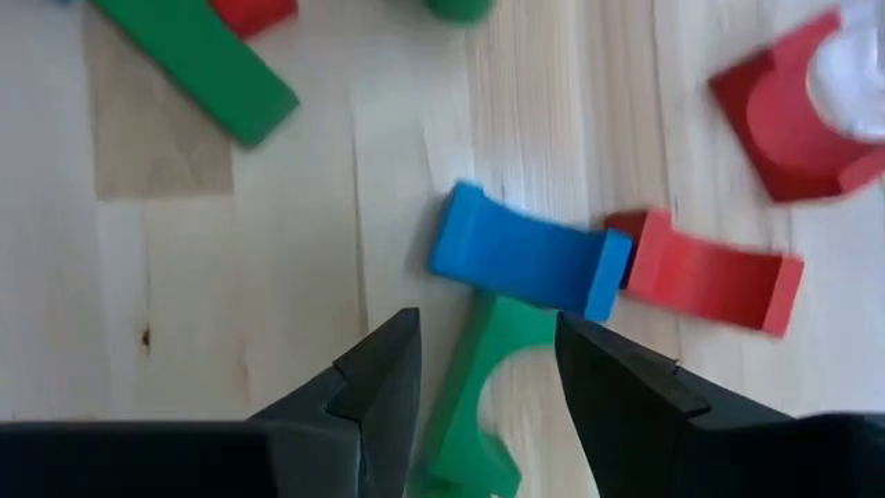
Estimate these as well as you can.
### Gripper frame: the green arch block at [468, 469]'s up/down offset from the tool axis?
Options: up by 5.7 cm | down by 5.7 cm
down by 5.7 cm

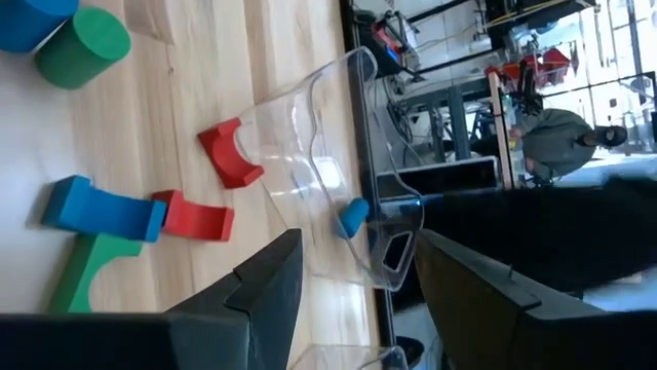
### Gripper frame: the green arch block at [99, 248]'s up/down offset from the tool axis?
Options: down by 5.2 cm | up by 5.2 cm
down by 5.2 cm

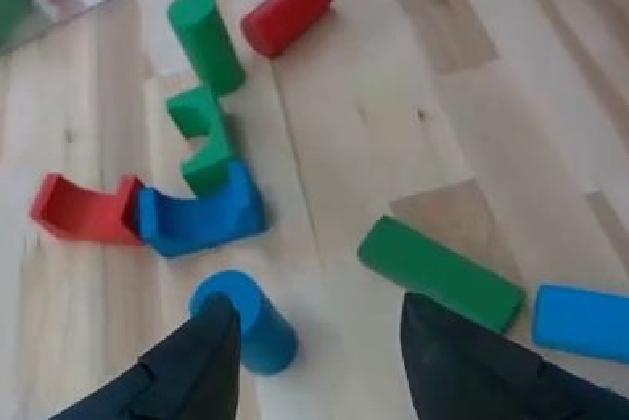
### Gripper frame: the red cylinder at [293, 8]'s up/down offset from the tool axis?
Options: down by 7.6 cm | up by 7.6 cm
up by 7.6 cm

